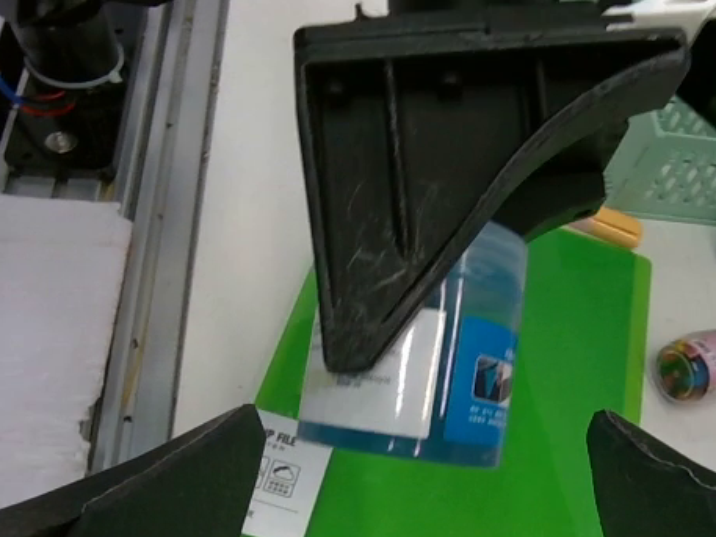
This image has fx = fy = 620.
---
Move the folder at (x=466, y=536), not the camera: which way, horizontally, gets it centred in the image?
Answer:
left
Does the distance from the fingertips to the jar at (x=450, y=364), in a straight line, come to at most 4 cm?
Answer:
yes
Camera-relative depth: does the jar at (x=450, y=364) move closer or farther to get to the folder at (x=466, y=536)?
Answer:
farther
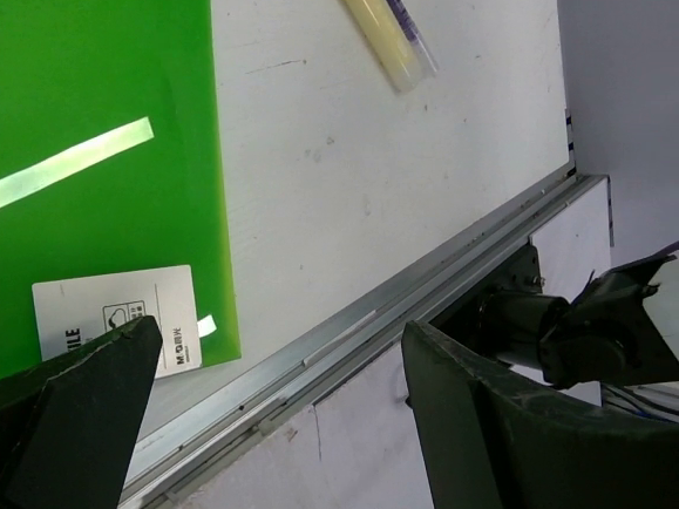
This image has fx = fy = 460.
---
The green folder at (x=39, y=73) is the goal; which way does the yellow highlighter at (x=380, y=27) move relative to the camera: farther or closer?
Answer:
closer
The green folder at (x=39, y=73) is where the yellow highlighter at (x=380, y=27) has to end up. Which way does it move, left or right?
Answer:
left
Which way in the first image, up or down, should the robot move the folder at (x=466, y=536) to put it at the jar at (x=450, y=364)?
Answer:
up
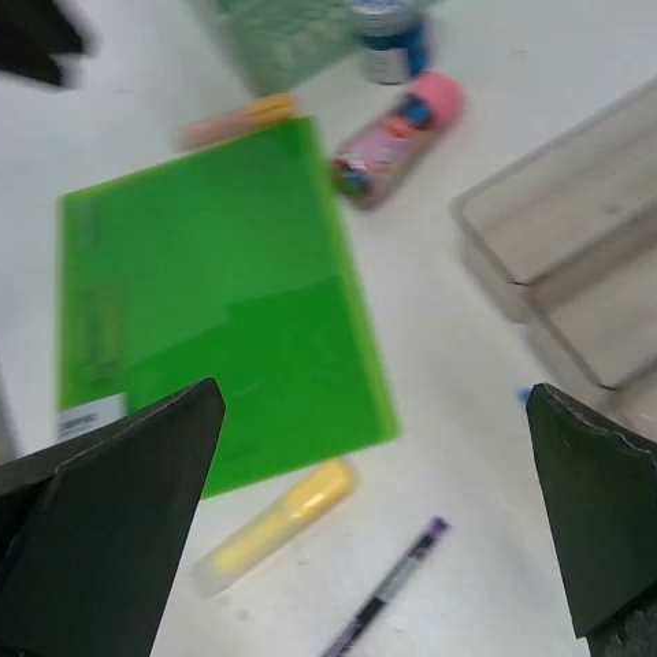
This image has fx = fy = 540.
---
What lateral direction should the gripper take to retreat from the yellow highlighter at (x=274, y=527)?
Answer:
right
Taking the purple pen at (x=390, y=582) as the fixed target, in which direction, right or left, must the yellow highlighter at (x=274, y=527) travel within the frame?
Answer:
right
